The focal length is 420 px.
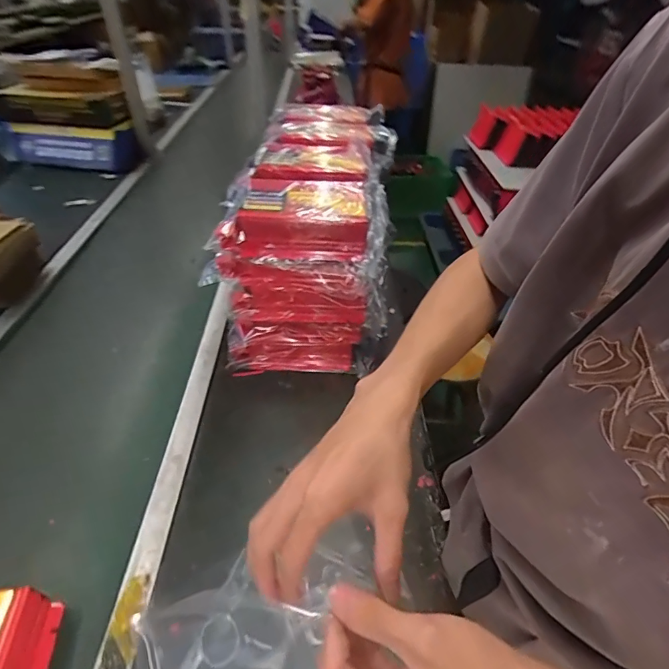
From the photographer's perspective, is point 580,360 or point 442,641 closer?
point 442,641

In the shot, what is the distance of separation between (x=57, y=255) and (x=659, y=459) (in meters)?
1.287

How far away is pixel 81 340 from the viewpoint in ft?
3.371

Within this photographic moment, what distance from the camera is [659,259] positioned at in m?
0.201

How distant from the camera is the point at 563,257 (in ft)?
0.941

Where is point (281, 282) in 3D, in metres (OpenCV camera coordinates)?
(-0.091, -0.089, 0.725)

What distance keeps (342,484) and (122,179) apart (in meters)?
1.513

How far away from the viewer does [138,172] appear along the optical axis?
1.632 meters

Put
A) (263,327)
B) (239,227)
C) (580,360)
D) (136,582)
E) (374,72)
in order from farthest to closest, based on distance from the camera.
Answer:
(374,72) → (263,327) → (239,227) → (136,582) → (580,360)

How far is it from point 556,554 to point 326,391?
556 mm

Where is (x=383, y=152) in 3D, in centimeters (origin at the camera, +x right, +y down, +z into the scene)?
(11.7, -43.5, 101.2)

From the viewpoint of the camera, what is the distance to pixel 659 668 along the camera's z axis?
0.792ft

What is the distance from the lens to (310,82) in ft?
7.022

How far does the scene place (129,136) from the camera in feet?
5.020

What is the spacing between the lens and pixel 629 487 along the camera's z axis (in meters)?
0.254

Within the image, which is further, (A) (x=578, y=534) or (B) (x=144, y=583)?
(B) (x=144, y=583)

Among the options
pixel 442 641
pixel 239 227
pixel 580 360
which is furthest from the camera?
pixel 239 227

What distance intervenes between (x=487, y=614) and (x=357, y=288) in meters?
0.477

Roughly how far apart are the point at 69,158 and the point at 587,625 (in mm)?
1827

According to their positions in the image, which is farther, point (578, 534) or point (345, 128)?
point (345, 128)

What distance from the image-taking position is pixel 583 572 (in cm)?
29.0

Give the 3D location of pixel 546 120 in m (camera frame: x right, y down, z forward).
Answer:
(1.085, -1.095, 2.163)

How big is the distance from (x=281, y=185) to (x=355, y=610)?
64.7cm
